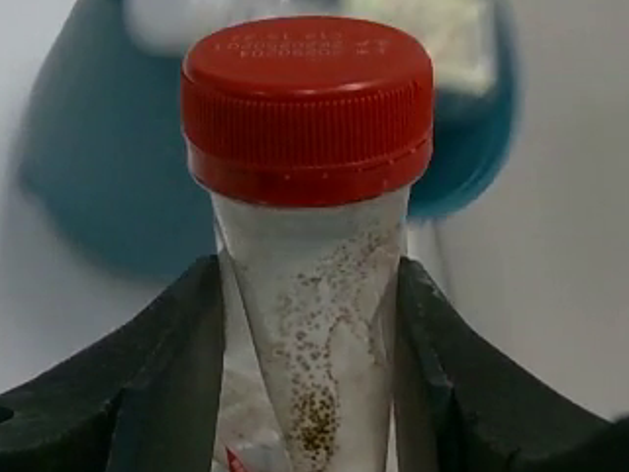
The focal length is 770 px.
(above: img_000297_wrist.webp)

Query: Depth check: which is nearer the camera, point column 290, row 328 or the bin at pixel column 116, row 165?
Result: point column 290, row 328
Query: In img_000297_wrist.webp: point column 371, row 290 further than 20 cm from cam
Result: no
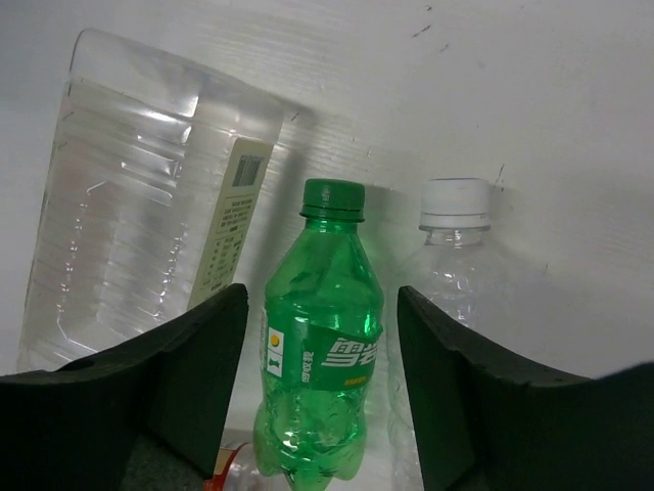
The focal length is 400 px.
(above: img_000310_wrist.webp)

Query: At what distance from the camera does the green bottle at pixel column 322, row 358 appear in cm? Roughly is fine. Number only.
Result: 18
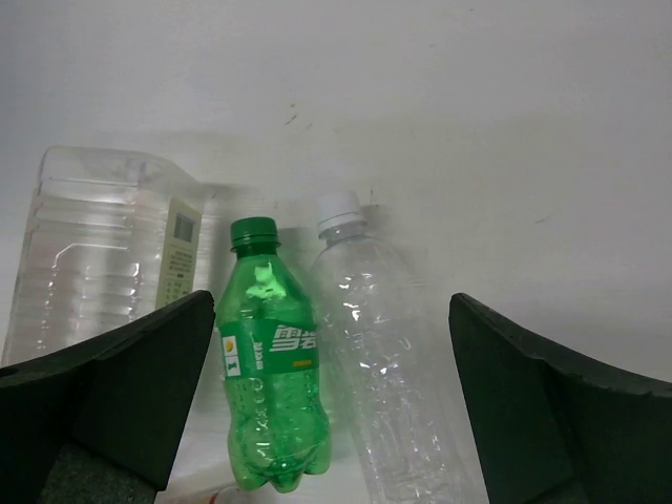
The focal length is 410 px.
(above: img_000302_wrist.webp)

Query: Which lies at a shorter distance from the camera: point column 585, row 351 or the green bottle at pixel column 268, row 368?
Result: green bottle at pixel column 268, row 368
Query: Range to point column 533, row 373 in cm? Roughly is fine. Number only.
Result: 8
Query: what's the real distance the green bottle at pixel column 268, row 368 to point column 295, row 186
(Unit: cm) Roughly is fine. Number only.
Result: 14
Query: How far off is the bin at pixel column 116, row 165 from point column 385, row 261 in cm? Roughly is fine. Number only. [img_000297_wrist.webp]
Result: 31
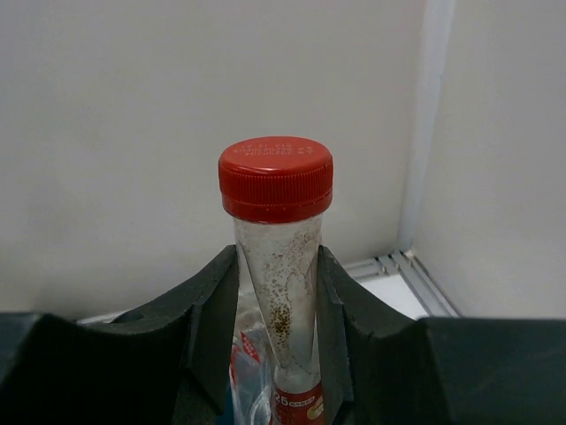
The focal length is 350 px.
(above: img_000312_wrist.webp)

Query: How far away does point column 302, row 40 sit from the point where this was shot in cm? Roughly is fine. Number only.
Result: 49
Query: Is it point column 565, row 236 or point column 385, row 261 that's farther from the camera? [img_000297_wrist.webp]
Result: point column 565, row 236
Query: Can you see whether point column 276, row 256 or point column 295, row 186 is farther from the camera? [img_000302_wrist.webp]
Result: point column 295, row 186
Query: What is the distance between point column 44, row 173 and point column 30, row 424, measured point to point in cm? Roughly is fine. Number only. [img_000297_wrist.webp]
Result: 45
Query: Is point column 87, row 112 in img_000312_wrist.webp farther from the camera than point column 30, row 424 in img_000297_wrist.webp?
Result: yes
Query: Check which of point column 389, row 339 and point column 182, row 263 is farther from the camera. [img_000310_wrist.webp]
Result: point column 389, row 339
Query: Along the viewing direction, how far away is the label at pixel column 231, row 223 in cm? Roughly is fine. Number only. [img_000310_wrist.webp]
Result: 20
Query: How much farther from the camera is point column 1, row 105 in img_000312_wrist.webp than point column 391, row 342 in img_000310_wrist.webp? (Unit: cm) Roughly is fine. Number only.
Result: 21
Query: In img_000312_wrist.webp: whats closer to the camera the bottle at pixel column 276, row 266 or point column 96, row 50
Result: bottle at pixel column 276, row 266
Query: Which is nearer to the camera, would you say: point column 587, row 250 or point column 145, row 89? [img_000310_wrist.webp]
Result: point column 145, row 89
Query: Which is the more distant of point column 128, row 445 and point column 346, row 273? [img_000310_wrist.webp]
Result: point column 346, row 273
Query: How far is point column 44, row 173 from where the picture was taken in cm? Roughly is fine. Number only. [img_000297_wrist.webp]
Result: 50
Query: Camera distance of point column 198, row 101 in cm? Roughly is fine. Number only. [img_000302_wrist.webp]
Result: 32
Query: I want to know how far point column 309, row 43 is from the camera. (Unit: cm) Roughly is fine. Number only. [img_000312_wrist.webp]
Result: 50
